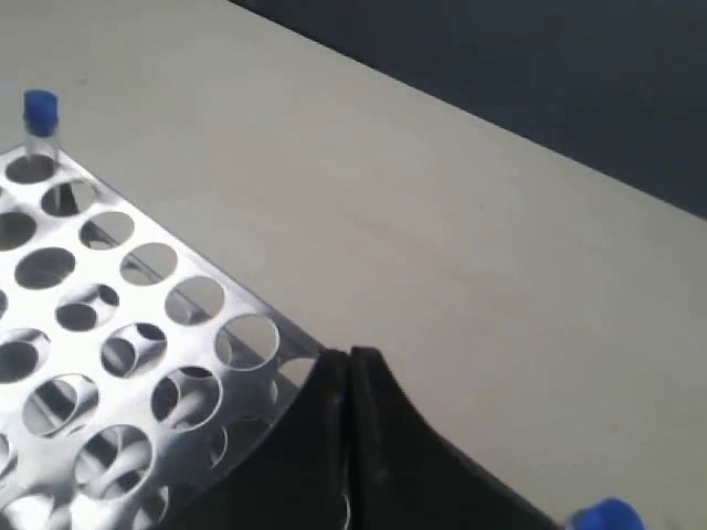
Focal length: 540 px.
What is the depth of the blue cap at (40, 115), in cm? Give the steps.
Actual size ~ 1.8 cm
Edges: (40, 89), (40, 136)
Apparent size = 136 - 89 = 47 px
Depth = focal length * actual size / apparent size = 540 * 1.8 / 47 = 20.7 cm
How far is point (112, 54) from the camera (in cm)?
48.5
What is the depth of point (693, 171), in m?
0.395
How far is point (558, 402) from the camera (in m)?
0.277
